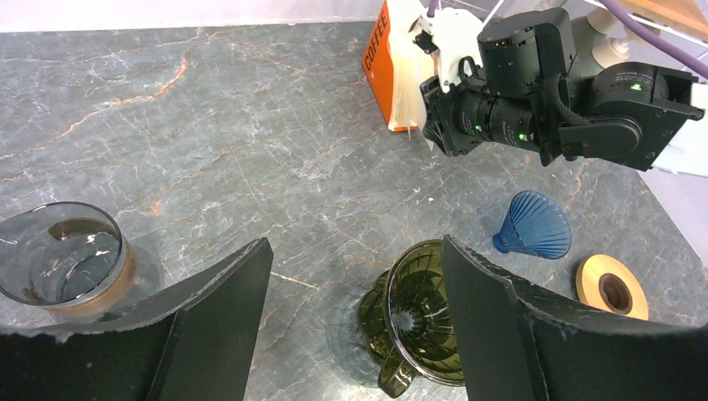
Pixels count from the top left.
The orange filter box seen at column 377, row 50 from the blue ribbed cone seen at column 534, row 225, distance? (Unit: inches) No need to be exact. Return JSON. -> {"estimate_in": 13}
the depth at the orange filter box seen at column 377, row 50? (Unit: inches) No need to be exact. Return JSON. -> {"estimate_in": 21}
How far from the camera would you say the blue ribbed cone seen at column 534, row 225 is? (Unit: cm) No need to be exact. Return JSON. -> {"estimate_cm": 49}
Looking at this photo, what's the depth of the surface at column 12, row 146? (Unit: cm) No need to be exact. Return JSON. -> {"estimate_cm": 37}
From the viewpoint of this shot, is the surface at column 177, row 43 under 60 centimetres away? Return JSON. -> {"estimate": true}
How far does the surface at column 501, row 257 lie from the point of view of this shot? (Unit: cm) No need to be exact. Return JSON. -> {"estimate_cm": 52}
